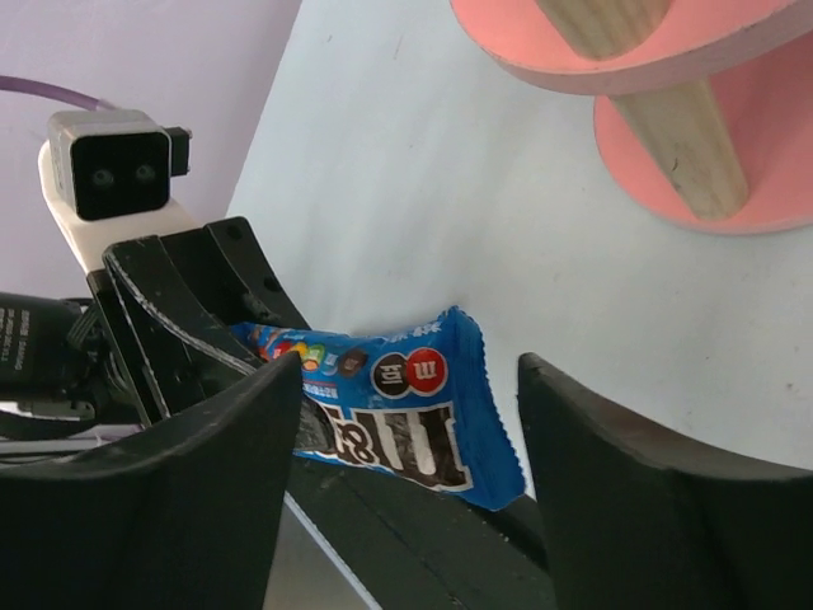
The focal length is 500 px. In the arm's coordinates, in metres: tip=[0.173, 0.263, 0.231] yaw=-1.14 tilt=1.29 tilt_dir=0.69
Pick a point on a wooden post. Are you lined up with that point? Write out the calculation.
Wooden post: pixel (692, 145)
Where the gripper would land if it went straight down: (408, 364)
Gap right in the image: about 0.070 m
Gap up in the image: about 0.092 m
Image right, in the arm's axes = (cos(yaw), sin(yaw)) = (cos(-1.14), sin(-1.14)) = (0.418, -0.909)
Image up, in the arm's axes = (-sin(yaw), cos(yaw)) = (0.909, 0.418)
Move = gap right * image right + gap up * image up = 0.070 * (0.418, -0.909) + 0.092 * (0.909, 0.418) = (0.113, -0.025) m
New position = tip + move = (0.173, 0.263) + (0.113, -0.025) = (0.286, 0.238) m
Length of the move = sqrt(0.113^2 + (-0.025)^2) = 0.116 m
Lined up (within 0.02 m)? 0.116 >= 0.02, so no
